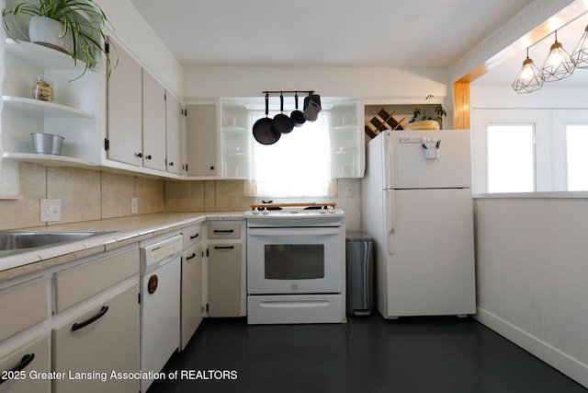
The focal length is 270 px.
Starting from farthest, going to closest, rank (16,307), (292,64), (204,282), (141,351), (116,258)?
(292,64)
(204,282)
(141,351)
(116,258)
(16,307)

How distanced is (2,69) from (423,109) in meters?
3.19

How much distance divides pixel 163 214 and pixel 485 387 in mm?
2558

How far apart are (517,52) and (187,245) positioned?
9.55 ft

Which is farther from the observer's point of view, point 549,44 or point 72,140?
point 549,44

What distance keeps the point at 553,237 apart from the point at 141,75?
2.85m

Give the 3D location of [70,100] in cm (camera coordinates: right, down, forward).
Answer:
(-119, -51, 142)

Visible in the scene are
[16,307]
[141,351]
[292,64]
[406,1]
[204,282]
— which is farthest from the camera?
[292,64]

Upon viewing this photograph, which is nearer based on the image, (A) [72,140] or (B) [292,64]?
(A) [72,140]

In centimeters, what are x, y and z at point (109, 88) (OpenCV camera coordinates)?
(-102, -59, 148)

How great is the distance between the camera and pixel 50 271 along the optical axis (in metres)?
0.77

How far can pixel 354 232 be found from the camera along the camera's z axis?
108 inches

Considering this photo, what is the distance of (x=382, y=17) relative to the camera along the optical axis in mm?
1961

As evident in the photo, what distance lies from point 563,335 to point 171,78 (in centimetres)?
334

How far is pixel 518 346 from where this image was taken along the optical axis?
6.09 feet

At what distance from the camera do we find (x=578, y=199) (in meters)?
1.50

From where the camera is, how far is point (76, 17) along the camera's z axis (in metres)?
1.32

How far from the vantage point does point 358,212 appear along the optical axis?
2924 mm

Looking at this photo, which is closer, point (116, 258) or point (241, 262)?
point (116, 258)

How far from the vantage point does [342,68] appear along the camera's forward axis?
8.84 feet

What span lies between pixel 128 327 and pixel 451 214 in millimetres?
2316

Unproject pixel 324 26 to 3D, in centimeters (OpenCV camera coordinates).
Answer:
(24, -130, 204)

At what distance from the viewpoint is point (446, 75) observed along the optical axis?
8.93ft
